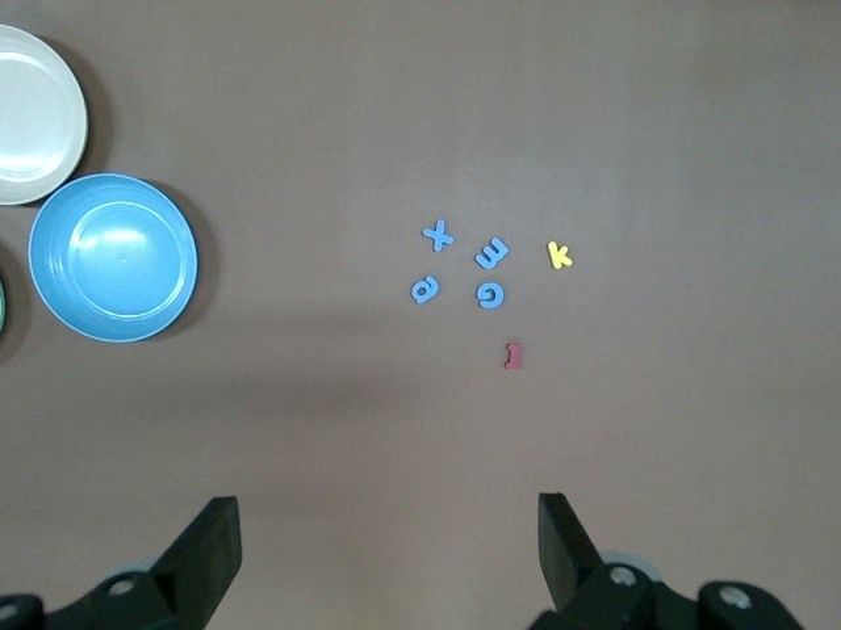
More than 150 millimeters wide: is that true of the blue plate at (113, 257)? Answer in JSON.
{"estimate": true}
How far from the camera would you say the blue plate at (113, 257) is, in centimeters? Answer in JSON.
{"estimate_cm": 61.4}
